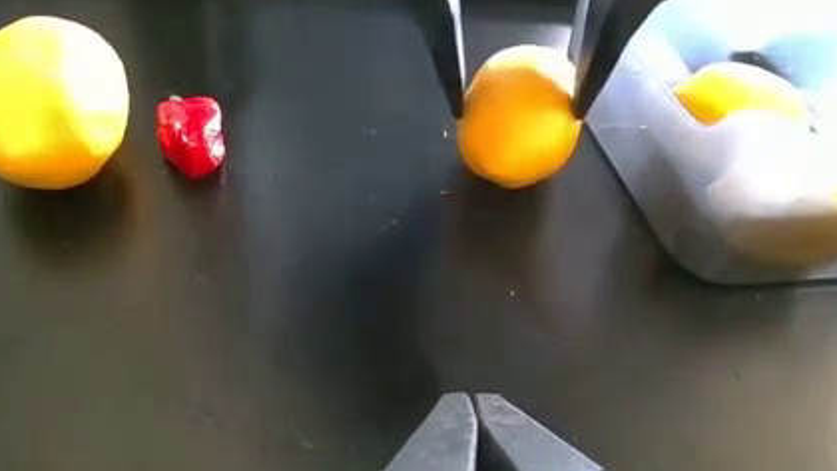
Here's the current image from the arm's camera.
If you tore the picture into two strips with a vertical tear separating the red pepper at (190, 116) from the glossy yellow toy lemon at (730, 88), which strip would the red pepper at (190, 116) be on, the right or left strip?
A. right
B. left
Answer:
B
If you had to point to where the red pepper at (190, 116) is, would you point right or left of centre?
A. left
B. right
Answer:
A
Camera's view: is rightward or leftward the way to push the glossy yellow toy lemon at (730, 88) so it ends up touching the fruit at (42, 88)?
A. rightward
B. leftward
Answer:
B
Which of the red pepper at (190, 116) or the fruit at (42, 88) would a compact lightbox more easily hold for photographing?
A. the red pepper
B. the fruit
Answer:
A
